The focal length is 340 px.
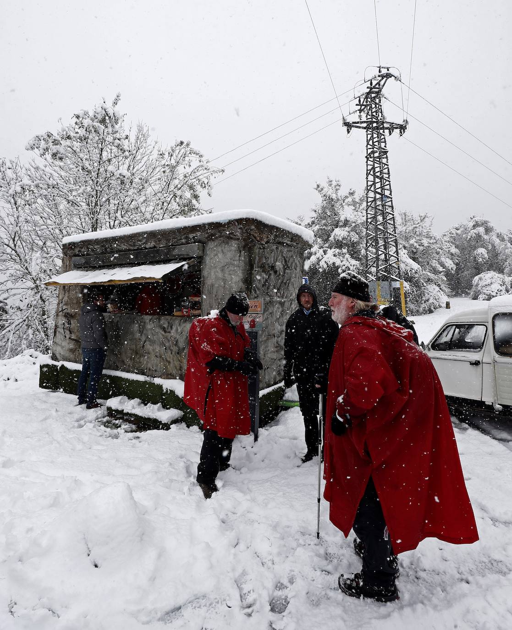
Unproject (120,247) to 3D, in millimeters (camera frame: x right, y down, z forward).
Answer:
(-2507, -1249, 6316)

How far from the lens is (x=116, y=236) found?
632 cm

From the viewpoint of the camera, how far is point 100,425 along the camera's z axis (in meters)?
5.20

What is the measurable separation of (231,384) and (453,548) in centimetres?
214

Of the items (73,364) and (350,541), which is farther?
(73,364)

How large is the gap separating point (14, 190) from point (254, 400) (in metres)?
11.8

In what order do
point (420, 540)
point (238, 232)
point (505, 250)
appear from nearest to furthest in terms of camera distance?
point (420, 540) < point (238, 232) < point (505, 250)

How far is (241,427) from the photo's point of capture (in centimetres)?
333

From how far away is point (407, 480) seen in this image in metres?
1.89

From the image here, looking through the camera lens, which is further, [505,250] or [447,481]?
[505,250]

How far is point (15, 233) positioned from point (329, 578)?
14191mm

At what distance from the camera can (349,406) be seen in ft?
6.24

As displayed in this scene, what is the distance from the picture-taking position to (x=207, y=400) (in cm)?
318

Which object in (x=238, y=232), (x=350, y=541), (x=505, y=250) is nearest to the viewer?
(x=350, y=541)

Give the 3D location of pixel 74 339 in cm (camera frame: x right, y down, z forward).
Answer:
(-373, 51, 704)

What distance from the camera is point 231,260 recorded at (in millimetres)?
5105

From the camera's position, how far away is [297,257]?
20.9ft

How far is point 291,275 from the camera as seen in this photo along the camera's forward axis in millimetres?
6160

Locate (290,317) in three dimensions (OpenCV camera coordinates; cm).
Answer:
(43, 4, 423)

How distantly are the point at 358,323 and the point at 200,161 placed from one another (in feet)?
47.3

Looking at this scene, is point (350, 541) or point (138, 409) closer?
point (350, 541)

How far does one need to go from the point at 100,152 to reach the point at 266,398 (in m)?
11.6

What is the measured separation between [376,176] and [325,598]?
782 inches
